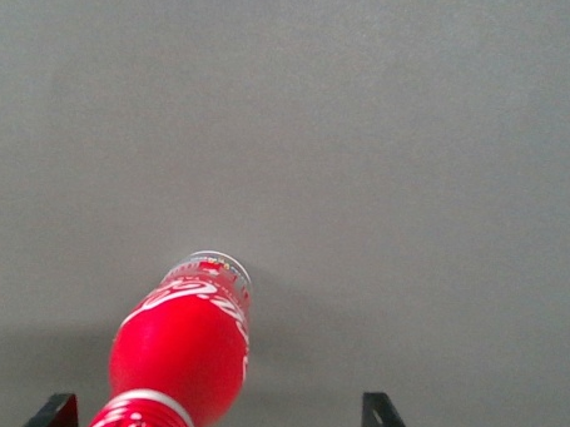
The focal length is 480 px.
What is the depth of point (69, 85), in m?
0.276
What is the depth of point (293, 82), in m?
0.277
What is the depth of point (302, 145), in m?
0.281
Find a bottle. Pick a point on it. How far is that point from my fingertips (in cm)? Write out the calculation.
Where the fingertips would meet: at (214, 401), depth: about 15.5 cm
Bottle: at (179, 353), depth: about 14.7 cm
Ahead = object depth - fingertip depth = 14.7 - 15.5 = -0.8 cm
Right of the fingertips: about -1.0 cm
Down from the fingertips: about -1.7 cm
Distance = sqrt(ahead^2 + right^2 + down^2) = sqrt((-0.8)^2 + (-1.0)^2 + (-1.7)^2) = 2.1 cm
